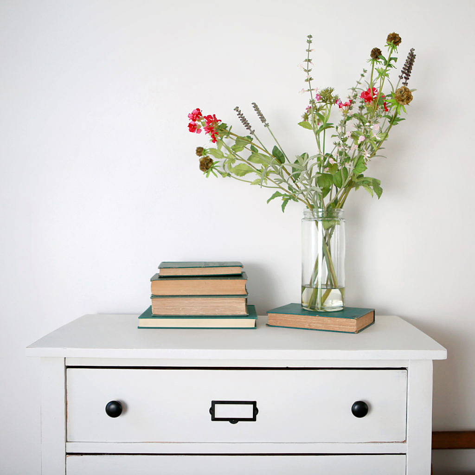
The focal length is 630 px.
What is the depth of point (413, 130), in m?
1.321
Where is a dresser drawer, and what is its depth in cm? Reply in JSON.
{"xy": [235, 399], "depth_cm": 105.5}
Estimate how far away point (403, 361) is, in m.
1.048
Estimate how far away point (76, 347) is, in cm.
105.5
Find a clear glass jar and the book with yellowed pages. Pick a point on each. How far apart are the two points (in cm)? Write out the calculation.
Clear glass jar: at (322, 259), depth ≈ 119.1 cm
Book with yellowed pages: at (197, 321), depth ≈ 116.1 cm
Offset in the image plane ≈ 26.0 cm
Depth offset = 119.1 - 116.1 = 3.0 cm
Total distance = √(offset in the image plane² + depth offset²) = √(26.0² + 3.0²) = 26.2 cm
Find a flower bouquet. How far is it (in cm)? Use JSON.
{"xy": [319, 165], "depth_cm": 123.8}
